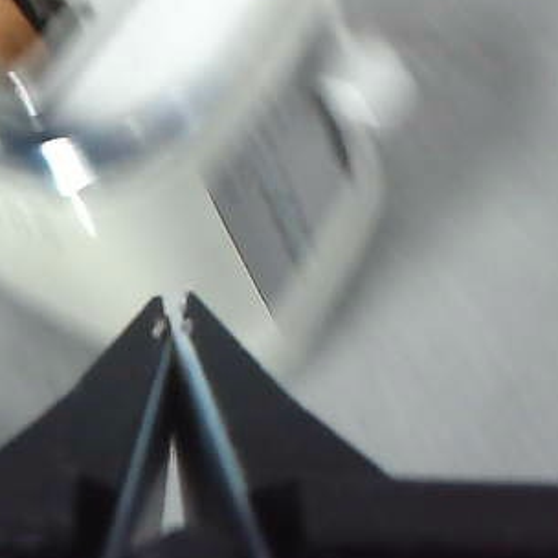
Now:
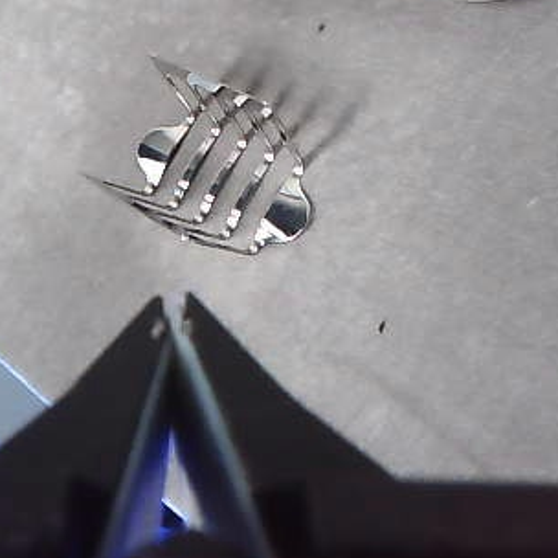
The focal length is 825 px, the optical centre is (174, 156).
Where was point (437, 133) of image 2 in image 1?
hidden
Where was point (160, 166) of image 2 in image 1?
out of view
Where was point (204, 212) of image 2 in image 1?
out of view
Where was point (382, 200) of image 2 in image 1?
out of view
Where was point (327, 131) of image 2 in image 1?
hidden
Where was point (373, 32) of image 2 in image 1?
hidden
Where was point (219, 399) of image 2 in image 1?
on the gripper
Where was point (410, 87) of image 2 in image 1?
hidden
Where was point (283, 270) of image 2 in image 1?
out of view
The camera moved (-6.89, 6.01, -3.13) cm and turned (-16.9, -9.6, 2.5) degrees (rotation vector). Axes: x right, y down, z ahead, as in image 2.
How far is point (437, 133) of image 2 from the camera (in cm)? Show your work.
Match in image 1: hidden, so can't triangulate
Depth by eye ≈ 40.9 cm
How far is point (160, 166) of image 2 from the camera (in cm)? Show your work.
Match in image 1: out of view, so can't triangulate
Depth by eye ≈ 47.9 cm
